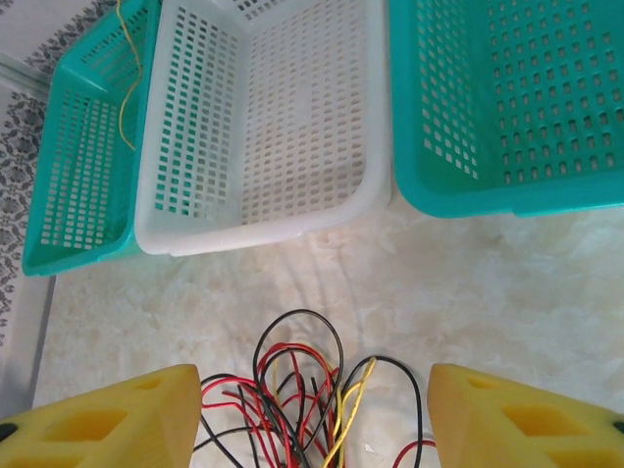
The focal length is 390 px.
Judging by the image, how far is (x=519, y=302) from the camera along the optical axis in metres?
0.27

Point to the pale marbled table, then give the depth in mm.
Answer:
[489,292], 285 mm

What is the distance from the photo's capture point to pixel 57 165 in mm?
554

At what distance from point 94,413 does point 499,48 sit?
14.24 inches

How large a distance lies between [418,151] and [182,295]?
0.36 m

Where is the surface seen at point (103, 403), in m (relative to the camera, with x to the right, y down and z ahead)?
(-0.039, 0.031, 0.070)

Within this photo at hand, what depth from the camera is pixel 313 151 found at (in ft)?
1.31

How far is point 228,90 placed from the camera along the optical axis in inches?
18.04

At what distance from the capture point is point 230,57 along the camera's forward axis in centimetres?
46.8

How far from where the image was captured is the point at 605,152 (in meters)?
0.26

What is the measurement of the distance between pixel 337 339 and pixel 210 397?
0.18m

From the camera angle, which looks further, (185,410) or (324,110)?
(324,110)

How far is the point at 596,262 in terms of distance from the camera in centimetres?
25.2

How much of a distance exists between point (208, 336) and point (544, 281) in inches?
13.32

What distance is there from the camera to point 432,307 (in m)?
0.31

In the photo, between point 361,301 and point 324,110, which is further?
point 324,110

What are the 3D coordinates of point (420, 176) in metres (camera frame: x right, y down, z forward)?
(0.063, -0.033, 0.223)

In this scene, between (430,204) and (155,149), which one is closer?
(430,204)
